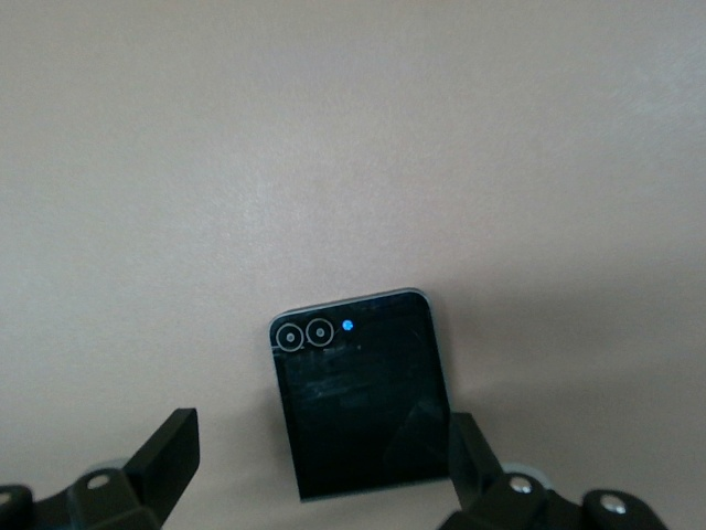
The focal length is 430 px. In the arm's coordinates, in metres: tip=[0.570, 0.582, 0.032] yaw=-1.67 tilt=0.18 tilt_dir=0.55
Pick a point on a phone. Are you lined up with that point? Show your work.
Phone: at (356, 361)
Where the gripper would land: (337, 403)
Offset right in the image ≈ 0.009 m
Offset up in the image ≈ 0.019 m
Image right, in the arm's axes = (cos(yaw), sin(yaw)) = (cos(-1.67), sin(-1.67)) = (-0.099, -0.995)
Image up, in the arm's axes = (-sin(yaw), cos(yaw)) = (0.995, -0.099)
Move = offset right × image right + offset up × image up = 0.009 × (-0.099, -0.995) + 0.019 × (0.995, -0.099) = (0.018, -0.011) m
Goal = tip + move = (0.570, 0.582) + (0.018, -0.011) = (0.588, 0.571) m
Length of the move = √(0.018² + (-0.011)²) = 0.021 m
Lined up (within 0.02 m)? 0.021 ≥ 0.02, so no
